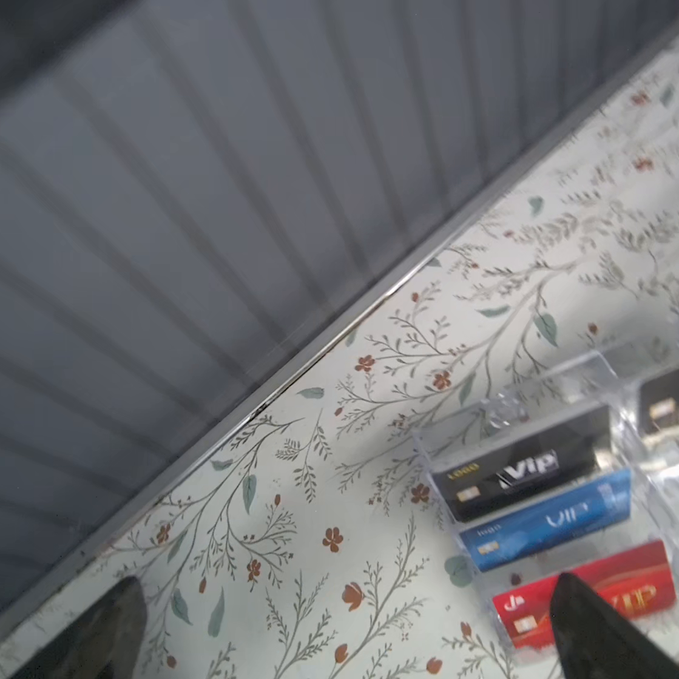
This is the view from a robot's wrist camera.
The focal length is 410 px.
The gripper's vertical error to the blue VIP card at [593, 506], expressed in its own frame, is 64 mm down.
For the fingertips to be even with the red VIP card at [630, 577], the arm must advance 73 mm.
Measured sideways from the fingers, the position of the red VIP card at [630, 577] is 141 mm right.
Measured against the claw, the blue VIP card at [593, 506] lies right.
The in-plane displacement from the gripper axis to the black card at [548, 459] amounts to 100 mm right and 42 mm down.
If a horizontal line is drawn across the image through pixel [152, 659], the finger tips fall above it.
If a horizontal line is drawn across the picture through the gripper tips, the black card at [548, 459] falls above it.
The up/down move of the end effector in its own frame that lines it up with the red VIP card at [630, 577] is 92 mm down.
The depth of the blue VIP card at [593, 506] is 204 mm.
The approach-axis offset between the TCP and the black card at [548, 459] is 98 mm.
